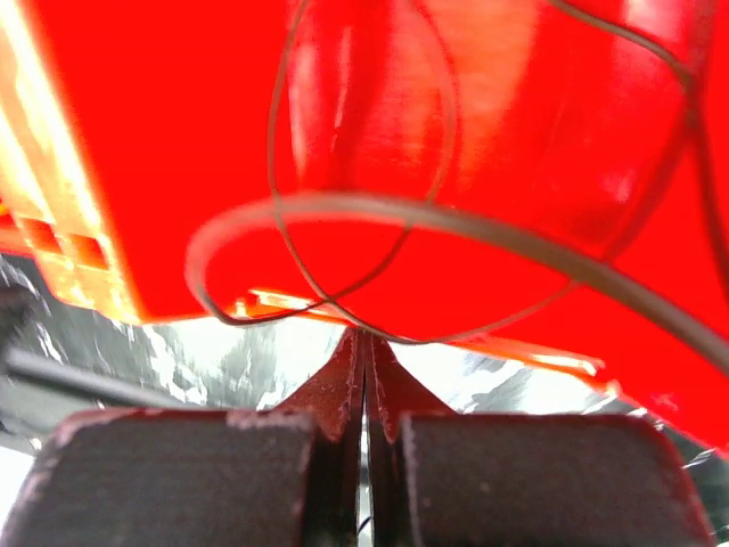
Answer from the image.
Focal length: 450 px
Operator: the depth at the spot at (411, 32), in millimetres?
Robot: 120
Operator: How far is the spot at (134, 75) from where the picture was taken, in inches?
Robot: 3.7
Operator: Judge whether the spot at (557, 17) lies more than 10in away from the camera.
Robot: No.
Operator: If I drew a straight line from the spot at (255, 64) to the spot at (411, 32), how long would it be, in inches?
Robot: 1.7
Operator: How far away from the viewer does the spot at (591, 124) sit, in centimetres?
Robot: 12.3
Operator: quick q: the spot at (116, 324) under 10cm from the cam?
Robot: No.
